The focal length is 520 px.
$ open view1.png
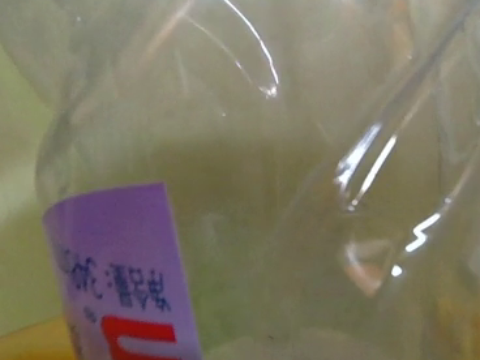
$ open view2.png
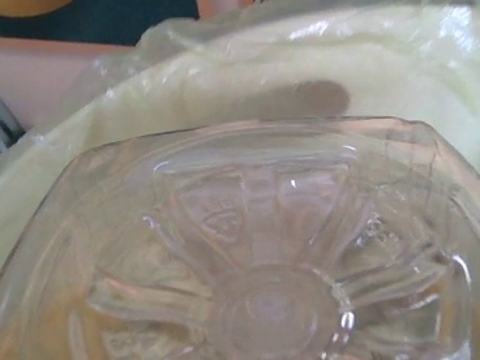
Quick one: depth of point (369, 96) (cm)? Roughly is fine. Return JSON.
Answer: {"answer_cm": 18}
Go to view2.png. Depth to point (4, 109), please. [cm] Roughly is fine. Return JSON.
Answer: {"answer_cm": 52}
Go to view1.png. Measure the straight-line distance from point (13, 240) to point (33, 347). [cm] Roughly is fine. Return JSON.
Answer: {"answer_cm": 20}
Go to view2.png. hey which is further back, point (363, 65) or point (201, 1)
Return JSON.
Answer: {"answer": "point (201, 1)"}
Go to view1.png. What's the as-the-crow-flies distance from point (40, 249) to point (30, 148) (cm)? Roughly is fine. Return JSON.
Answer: {"answer_cm": 5}
